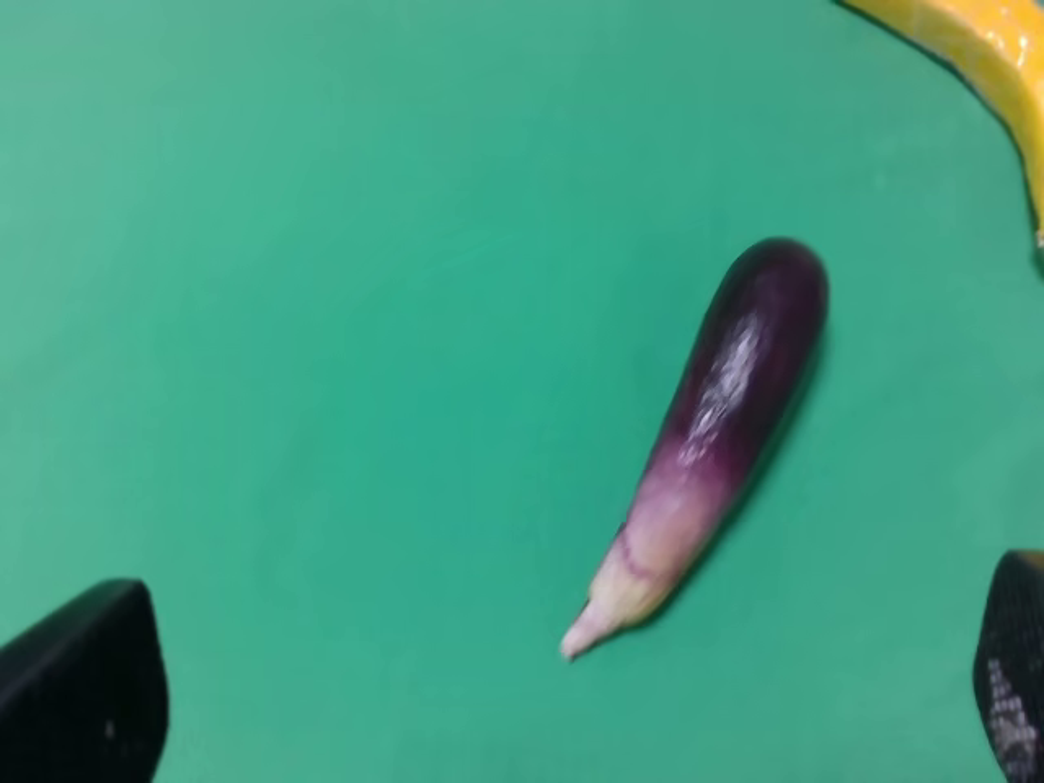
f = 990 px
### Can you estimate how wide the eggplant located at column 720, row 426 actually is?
Probably around 34 millimetres.

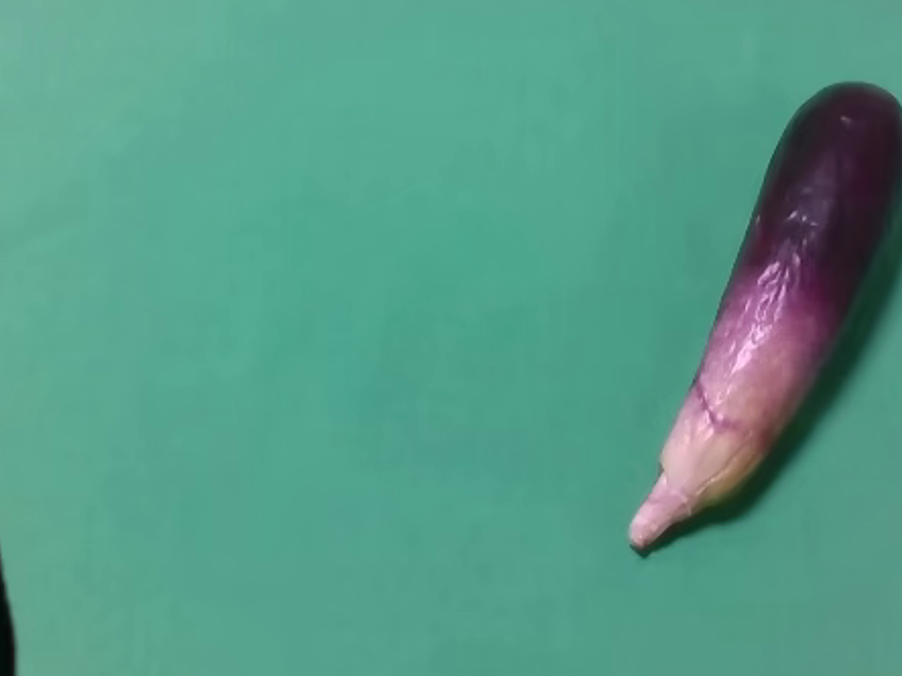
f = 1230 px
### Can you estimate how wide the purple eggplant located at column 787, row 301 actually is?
Probably around 34 millimetres.

